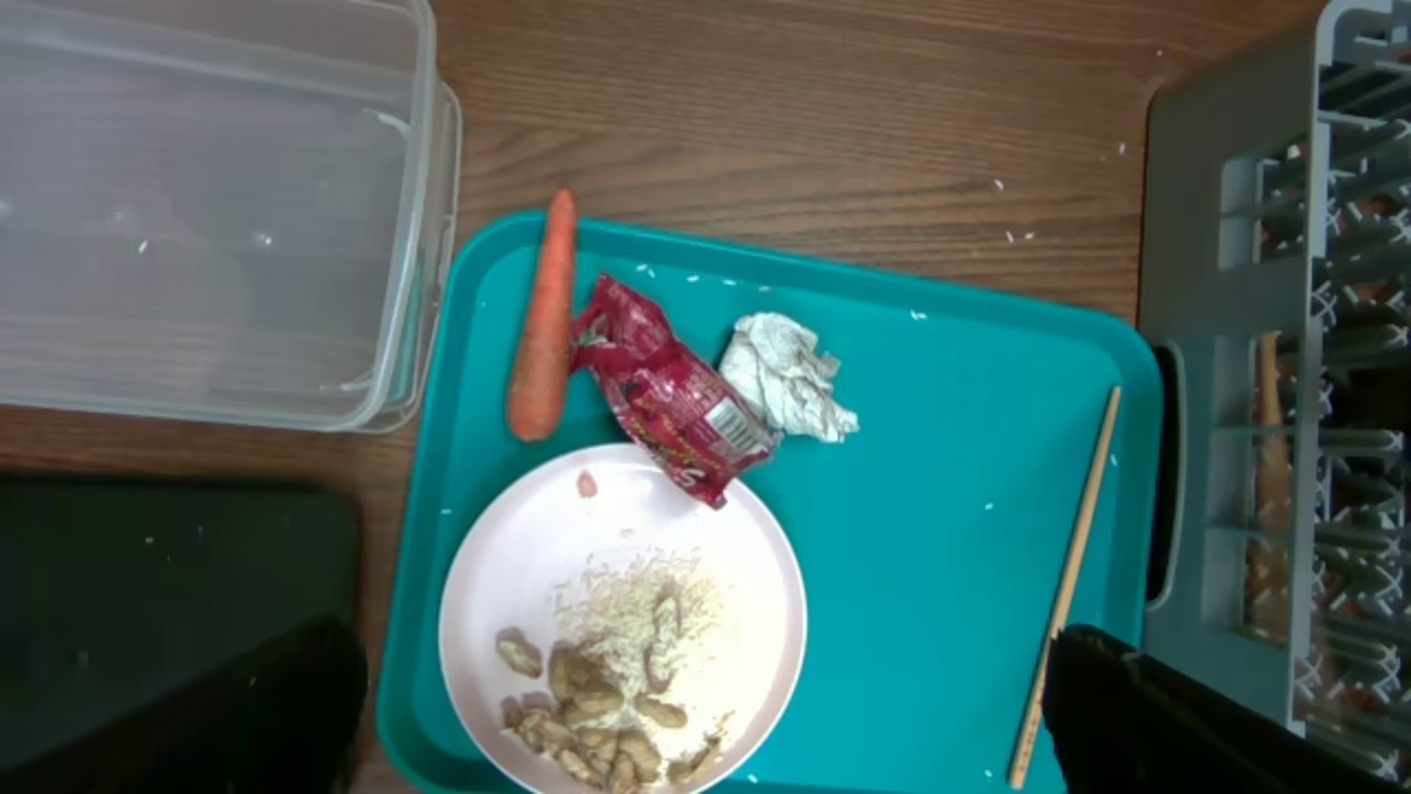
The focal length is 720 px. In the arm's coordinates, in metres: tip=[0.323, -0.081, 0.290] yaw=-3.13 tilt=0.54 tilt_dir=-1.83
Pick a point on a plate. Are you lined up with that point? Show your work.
Plate: pixel (552, 532)
Spot straight below the gripper: (616, 496)
Offset right in the image ≈ -0.032 m
Offset up in the image ≈ -0.020 m
Image right, in the arm's axes = (cos(yaw), sin(yaw)) = (cos(-3.13), sin(-3.13)) = (-1.000, -0.012)
Image up, in the arm's axes = (-sin(yaw), cos(yaw)) = (0.012, -1.000)
Move = offset right * image right + offset up * image up = -0.032 * (-1.000, -0.012) + (-0.020) * (0.012, -1.000) = (0.032, 0.020) m
Goal = tip + move = (0.323, -0.081) + (0.032, 0.020) = (0.355, -0.061) m
Distance to move = sqrt(0.032^2 + 0.020^2) = 0.038 m
Lined up (within 0.02 m)? 0.038 >= 0.02, so no
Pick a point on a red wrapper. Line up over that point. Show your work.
Red wrapper: pixel (684, 415)
Spot straight below the gripper: (616, 496)
Offset right in the image ≈ 0.033 m
Offset up in the image ≈ 0.043 m
Image right, in the arm's axes = (cos(yaw), sin(yaw)) = (cos(-3.13), sin(-3.13)) = (-1.000, -0.012)
Image up, in the arm's axes = (-sin(yaw), cos(yaw)) = (0.012, -1.000)
Move = offset right * image right + offset up * image up = 0.033 * (-1.000, -0.012) + 0.043 * (0.012, -1.000) = (-0.032, -0.043) m
Goal = tip + move = (0.323, -0.081) + (-0.032, -0.043) = (0.291, -0.124) m
Distance to move = sqrt((-0.032)^2 + (-0.043)^2) = 0.054 m
Already lined up (within 0.02 m)? 0.054 >= 0.02, so no
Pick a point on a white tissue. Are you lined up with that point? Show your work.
White tissue: pixel (777, 373)
Spot straight below the gripper: (616, 496)
Offset right in the image ≈ 0.079 m
Offset up in the image ≈ 0.064 m
Image right, in the arm's axes = (cos(yaw), sin(yaw)) = (cos(-3.13), sin(-3.13)) = (-1.000, -0.012)
Image up, in the arm's axes = (-sin(yaw), cos(yaw)) = (0.012, -1.000)
Move = offset right * image right + offset up * image up = 0.079 * (-1.000, -0.012) + 0.064 * (0.012, -1.000) = (-0.078, -0.065) m
Goal = tip + move = (0.323, -0.081) + (-0.078, -0.065) = (0.245, -0.146) m
Distance to move = sqrt((-0.078)^2 + (-0.065)^2) = 0.102 m
Lined up (within 0.02 m)? 0.102 >= 0.02, so no
